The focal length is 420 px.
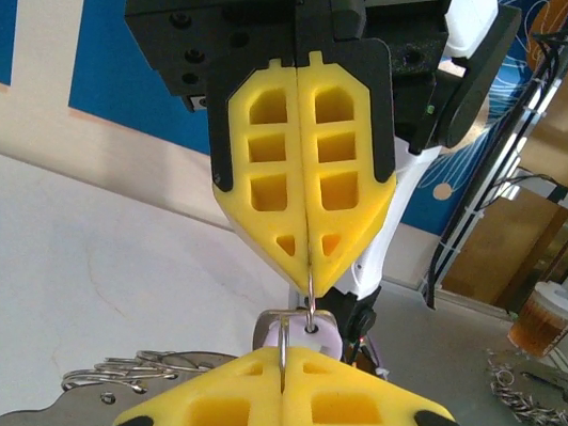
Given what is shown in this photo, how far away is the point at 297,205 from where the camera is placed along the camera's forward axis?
11.4 cm

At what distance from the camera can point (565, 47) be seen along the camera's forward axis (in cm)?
65.1

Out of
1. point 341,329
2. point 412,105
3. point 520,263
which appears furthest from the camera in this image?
point 520,263

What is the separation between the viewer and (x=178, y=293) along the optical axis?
61.6 centimetres

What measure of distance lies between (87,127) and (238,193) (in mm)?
788

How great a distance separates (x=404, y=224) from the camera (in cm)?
84.1

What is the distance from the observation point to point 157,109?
777 millimetres

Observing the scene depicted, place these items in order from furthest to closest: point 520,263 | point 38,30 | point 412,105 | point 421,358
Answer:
point 520,263
point 38,30
point 421,358
point 412,105

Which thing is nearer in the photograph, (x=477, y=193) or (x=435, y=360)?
(x=435, y=360)

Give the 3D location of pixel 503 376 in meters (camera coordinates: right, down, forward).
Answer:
(0.347, 0.259, 0.665)

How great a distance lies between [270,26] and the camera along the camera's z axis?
121 mm

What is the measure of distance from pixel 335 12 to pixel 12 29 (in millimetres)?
840

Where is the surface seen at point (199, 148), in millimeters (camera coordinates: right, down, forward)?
(-163, -123, 803)

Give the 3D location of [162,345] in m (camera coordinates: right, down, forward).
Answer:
(-0.151, 0.165, 0.519)

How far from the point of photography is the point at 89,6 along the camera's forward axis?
2.349 ft

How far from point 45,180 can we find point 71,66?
21.5cm

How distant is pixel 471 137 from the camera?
0.41 metres

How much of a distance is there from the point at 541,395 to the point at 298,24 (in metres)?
0.73

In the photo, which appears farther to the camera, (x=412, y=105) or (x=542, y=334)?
(x=542, y=334)

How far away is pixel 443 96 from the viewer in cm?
36.6

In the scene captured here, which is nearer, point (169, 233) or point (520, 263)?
point (169, 233)

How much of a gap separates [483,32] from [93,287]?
1.768 ft

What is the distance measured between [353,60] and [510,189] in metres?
0.76
